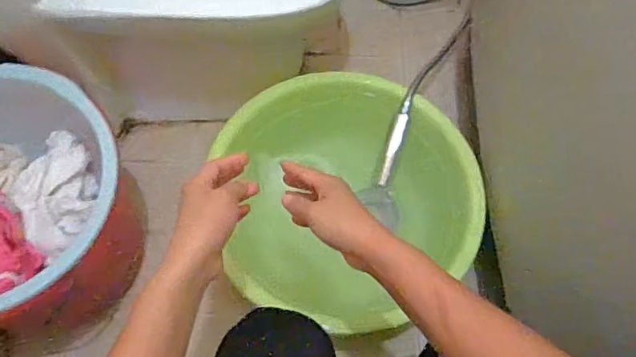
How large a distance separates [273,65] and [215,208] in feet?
2.324

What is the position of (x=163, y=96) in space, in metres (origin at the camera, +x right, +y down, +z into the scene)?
(-0.309, -0.165, 1.030)

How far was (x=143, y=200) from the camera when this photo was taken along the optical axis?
103.8 cm

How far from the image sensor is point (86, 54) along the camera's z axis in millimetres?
913

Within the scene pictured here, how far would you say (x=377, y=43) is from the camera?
1299 millimetres

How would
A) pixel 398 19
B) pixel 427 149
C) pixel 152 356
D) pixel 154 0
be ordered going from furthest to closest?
pixel 398 19
pixel 427 149
pixel 154 0
pixel 152 356

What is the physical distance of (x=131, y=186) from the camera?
40.25 inches

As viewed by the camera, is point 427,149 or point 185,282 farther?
point 427,149

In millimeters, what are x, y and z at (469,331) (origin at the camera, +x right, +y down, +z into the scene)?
(120, 121, 404)

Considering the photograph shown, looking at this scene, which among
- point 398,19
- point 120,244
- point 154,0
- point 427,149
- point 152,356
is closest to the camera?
point 152,356

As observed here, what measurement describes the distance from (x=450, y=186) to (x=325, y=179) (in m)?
0.411

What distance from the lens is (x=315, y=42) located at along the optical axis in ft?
3.921

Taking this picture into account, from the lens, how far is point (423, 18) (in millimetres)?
1284

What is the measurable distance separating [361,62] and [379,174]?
485mm

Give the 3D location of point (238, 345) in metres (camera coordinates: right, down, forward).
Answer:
(-0.081, 0.171, 0.525)

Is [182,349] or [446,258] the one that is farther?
[446,258]

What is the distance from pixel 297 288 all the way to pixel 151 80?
0.516 meters

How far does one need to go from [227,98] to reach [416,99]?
1.337 feet

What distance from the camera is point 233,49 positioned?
1.063m

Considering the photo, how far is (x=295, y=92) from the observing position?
3.228ft

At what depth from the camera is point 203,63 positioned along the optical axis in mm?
1046

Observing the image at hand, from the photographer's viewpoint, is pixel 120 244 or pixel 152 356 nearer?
pixel 152 356

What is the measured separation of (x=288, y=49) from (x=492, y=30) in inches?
16.82
